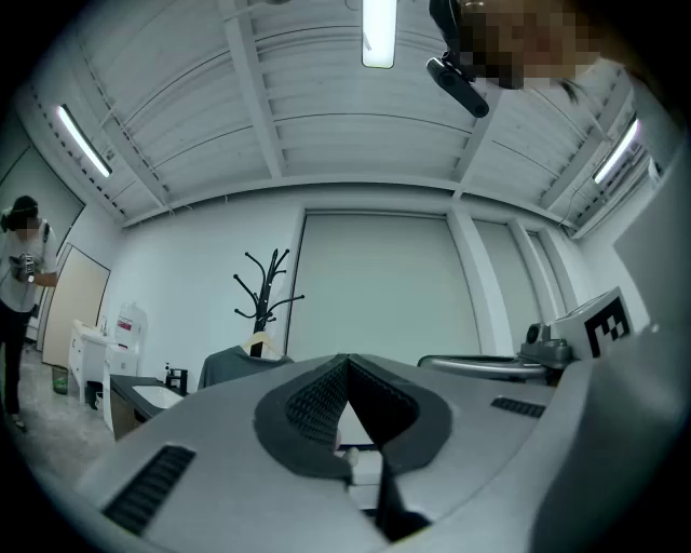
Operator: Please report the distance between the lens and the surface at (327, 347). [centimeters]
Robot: About 112.8 cm.
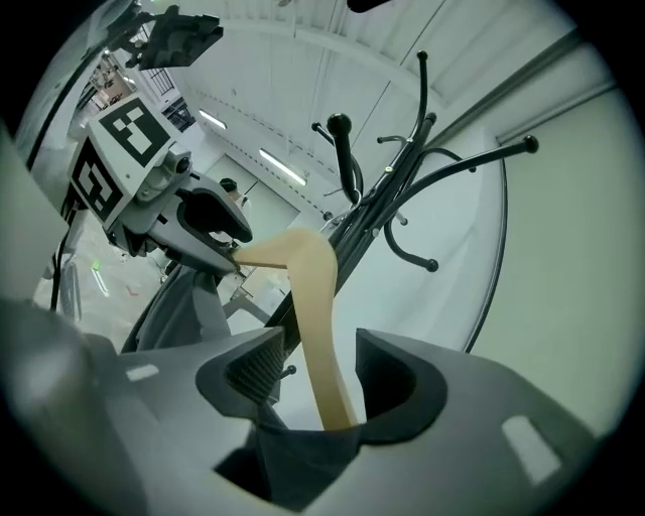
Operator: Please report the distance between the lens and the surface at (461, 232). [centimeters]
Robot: About 36.2 cm.
